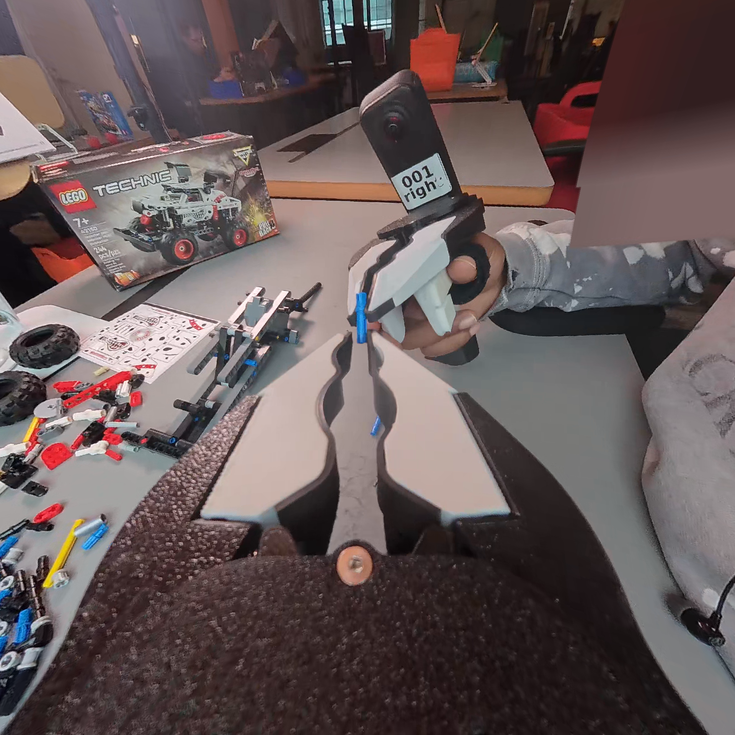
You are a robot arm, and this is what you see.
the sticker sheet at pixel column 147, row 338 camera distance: 0.36 m
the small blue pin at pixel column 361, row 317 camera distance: 0.15 m
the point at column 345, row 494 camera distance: 0.22 m
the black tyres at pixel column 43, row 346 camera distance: 0.32 m
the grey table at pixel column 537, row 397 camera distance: 0.27 m
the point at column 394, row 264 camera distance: 0.16 m
